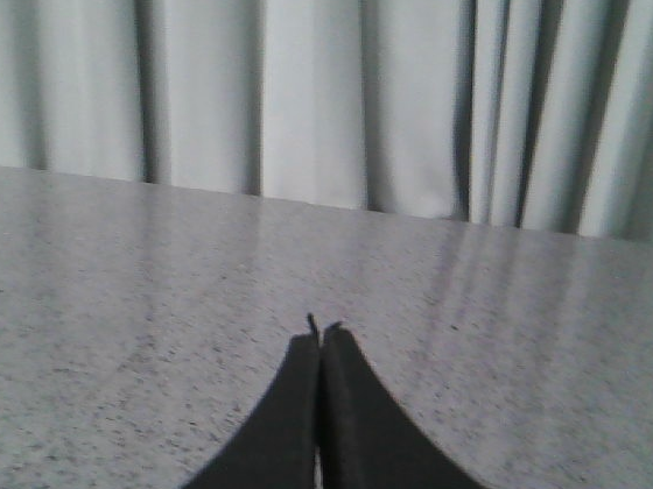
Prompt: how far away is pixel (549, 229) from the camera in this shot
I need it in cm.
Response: About 64.2 centimeters

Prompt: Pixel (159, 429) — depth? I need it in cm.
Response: About 28.1 centimeters

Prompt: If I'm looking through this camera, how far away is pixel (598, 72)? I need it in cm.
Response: About 59.1 centimeters

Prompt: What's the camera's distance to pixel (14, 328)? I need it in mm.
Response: About 361 millimeters

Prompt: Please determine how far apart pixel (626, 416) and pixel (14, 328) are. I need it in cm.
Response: About 36.0 centimeters

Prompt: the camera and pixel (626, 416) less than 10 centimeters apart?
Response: No

